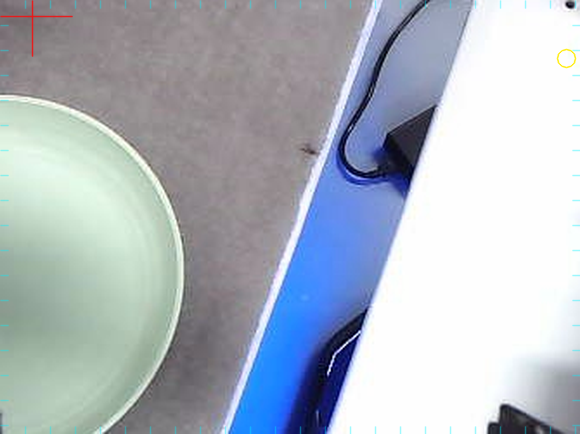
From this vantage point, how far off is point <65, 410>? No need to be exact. 39 cm.
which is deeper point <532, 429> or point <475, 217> Point <475, 217>.
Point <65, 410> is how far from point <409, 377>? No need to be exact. 18 cm.
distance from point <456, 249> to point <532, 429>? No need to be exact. 31 cm.
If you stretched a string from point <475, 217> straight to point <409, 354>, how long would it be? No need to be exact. 8 cm.
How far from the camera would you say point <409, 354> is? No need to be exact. 41 cm.
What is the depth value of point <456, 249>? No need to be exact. 43 cm.
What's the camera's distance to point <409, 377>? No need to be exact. 40 cm.
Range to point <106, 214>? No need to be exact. 42 cm.
